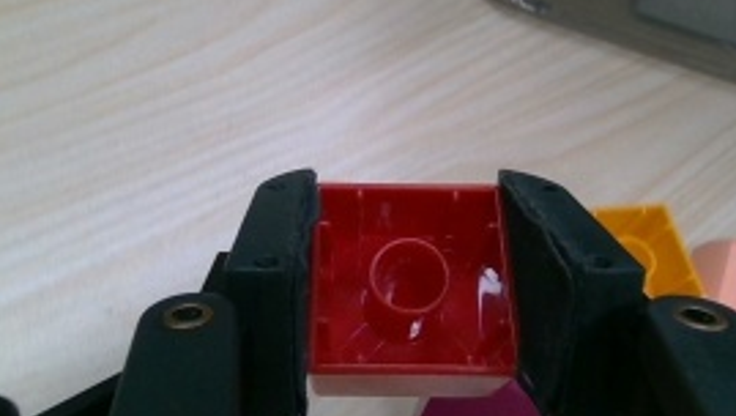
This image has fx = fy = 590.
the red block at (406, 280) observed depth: 9.9 cm
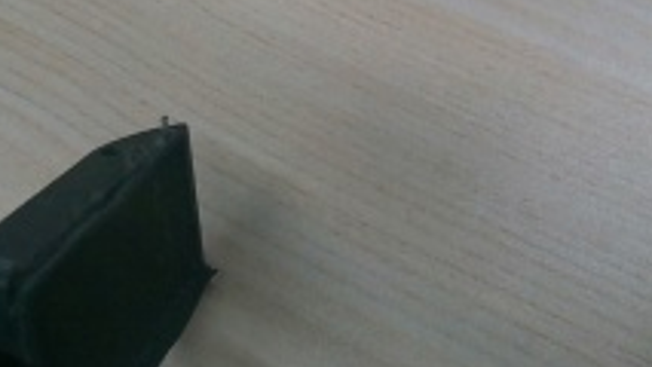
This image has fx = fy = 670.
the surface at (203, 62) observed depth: 11.9 cm
